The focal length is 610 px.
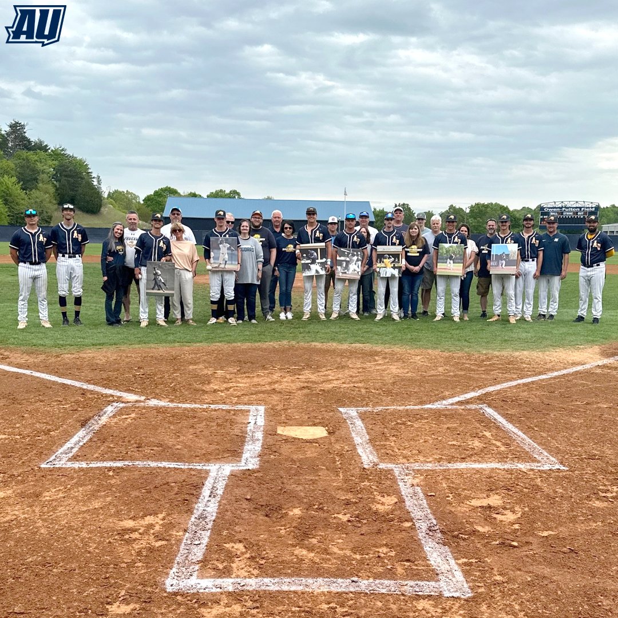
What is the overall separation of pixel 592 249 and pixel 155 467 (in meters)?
10.2

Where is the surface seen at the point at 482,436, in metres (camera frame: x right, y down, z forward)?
(1.59, 1.17, 5.54)

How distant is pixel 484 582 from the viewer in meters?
3.23

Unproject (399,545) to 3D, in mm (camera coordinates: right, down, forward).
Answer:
(538, 1404, 3598)

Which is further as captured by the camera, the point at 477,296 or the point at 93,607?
the point at 477,296

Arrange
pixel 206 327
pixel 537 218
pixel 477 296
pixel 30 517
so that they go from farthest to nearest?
1. pixel 537 218
2. pixel 477 296
3. pixel 206 327
4. pixel 30 517

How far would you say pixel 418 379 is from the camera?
25.2 feet

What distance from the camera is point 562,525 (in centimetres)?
388

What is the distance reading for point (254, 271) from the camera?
1168 centimetres

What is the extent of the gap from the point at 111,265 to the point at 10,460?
6.58 meters

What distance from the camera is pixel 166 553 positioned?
11.4ft

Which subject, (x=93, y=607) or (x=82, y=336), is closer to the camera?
(x=93, y=607)

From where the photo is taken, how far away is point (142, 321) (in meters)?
11.4

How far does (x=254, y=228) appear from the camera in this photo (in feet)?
40.1

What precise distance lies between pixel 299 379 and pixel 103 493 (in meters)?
3.61

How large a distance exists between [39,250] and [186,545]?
8416mm

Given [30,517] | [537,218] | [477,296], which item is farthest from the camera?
[537,218]

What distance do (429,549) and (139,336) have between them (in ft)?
25.4

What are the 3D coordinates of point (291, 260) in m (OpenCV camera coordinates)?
(-0.35, -0.97, 12.16)

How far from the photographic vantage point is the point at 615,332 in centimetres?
1133

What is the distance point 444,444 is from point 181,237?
7.72 meters

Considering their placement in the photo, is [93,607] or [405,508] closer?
[93,607]

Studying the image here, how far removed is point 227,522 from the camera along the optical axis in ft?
12.6
